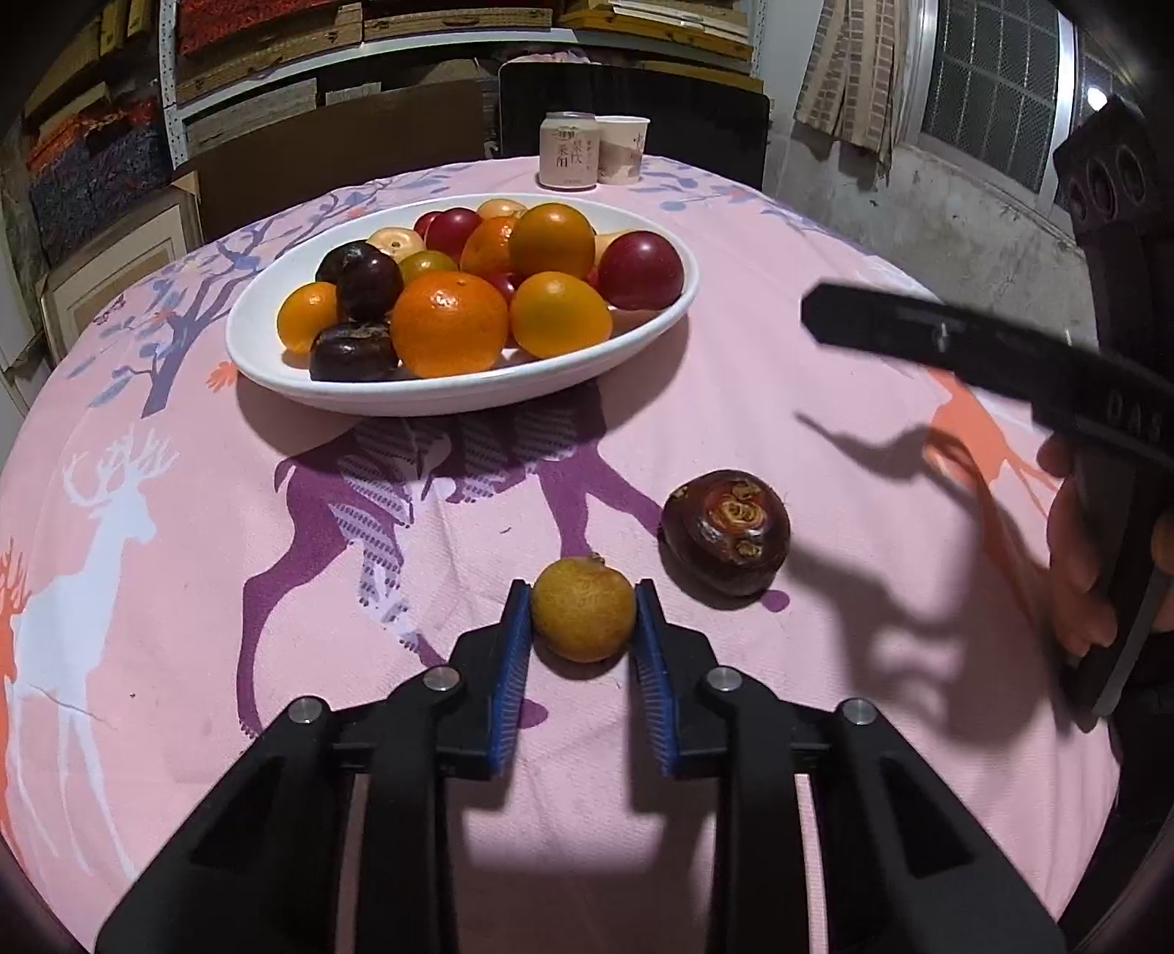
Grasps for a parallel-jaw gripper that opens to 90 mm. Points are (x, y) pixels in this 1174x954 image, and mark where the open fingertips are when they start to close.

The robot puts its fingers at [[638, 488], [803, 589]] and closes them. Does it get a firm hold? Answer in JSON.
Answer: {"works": true}

